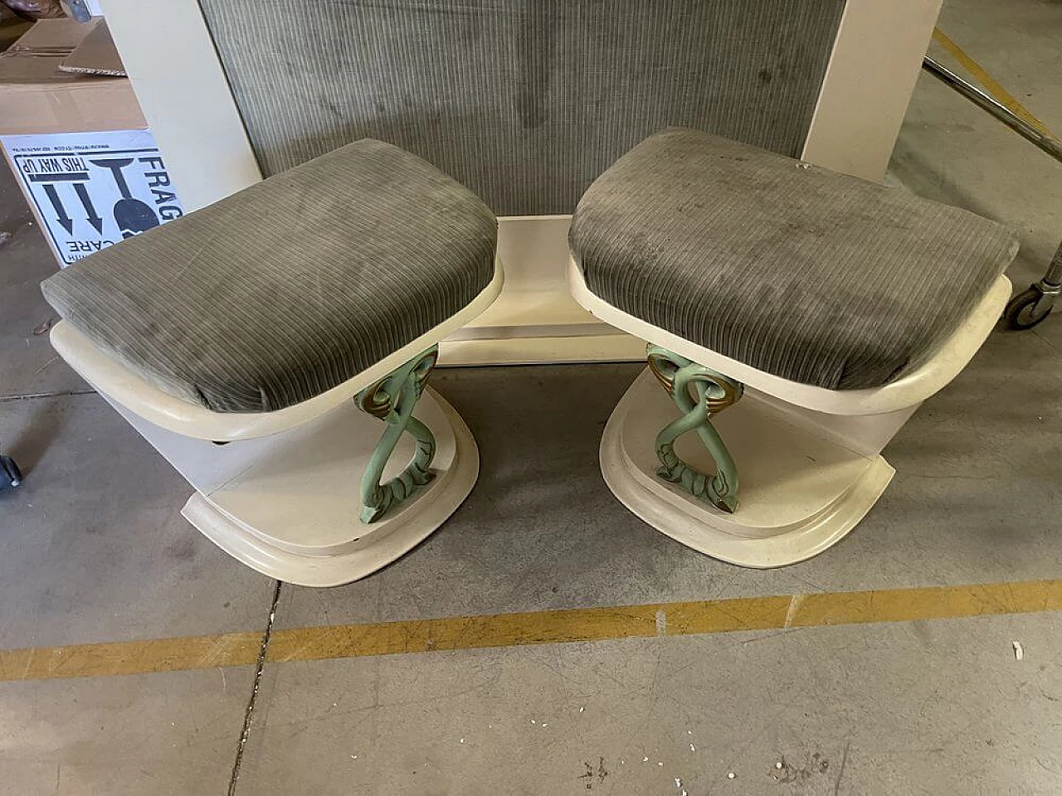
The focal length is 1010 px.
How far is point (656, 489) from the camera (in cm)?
136.5
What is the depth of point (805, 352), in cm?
100.2
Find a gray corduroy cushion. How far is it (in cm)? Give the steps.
Position in the image: (287, 279)
Opposite edges: (86, 333), (494, 222)
Apparent size = sqrt((494 - 86)**2 + (333 - 222)**2) = 423 px
Actual size ~ 44.9 cm
Distance = focal length * actual size / apparent size = 1010 * 44.9 / 423 = 107.2 cm
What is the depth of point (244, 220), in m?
1.14
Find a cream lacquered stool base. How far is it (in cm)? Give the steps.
Position in the image: (296, 466)
Opposite edges: (57, 351), (465, 495)
Apparent size = sqrt((465 - 57)**2 + (495 - 351)**2) = 433 px
Actual size ~ 57.4 cm
Distance = focal length * actual size / apparent size = 1010 * 57.4 / 433 = 133.9 cm
